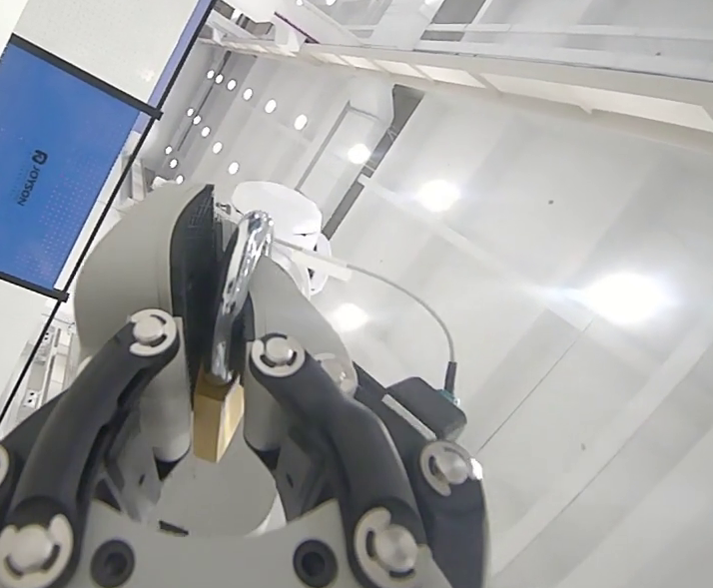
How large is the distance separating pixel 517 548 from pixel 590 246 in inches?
124.56

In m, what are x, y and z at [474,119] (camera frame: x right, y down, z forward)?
(1.444, -2.146, 6.179)

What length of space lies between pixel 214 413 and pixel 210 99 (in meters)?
8.551

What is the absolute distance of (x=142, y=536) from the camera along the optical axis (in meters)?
0.063

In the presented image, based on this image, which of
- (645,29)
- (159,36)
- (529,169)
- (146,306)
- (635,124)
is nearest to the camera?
(146,306)

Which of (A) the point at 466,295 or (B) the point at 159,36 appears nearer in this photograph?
(B) the point at 159,36

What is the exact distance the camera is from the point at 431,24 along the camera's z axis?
19.395 feet

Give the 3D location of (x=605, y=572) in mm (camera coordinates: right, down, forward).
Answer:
(2276, 2581, 5283)

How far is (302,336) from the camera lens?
4.17 inches

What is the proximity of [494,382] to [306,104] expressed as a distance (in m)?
4.566

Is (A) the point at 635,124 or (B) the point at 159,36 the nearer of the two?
(B) the point at 159,36

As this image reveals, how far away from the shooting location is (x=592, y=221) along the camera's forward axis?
5466 mm

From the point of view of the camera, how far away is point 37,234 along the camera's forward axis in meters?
2.812

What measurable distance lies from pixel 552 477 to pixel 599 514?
478 mm

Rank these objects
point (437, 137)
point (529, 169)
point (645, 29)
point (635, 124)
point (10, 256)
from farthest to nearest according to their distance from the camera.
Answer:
point (437, 137) → point (529, 169) → point (635, 124) → point (645, 29) → point (10, 256)

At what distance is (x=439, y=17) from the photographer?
587.1 centimetres

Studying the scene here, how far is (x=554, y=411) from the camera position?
551.1cm

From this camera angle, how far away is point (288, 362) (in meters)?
0.093

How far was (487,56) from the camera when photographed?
548.3cm

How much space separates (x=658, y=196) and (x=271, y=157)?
4790 mm

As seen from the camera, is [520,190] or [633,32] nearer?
[633,32]

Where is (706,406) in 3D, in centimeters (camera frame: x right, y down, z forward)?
(298.3, 95.7, 495.8)

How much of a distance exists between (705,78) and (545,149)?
1.552 meters
